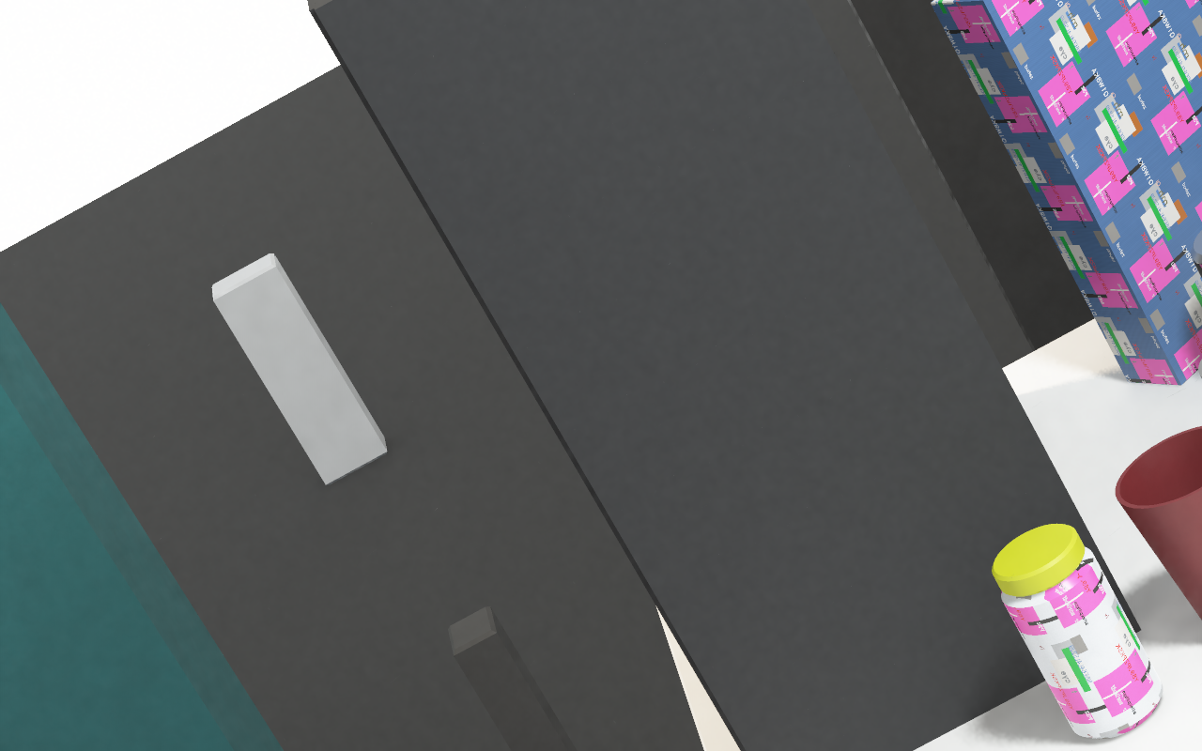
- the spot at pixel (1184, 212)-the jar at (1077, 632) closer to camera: The jar at (1077, 632).
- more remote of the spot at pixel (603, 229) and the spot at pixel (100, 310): The spot at pixel (100, 310).
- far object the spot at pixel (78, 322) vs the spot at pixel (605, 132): The spot at pixel (78, 322).
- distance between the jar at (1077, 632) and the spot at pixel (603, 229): 0.4 meters.
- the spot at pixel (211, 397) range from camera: 6.1 meters.
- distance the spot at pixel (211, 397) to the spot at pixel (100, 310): 0.7 meters.
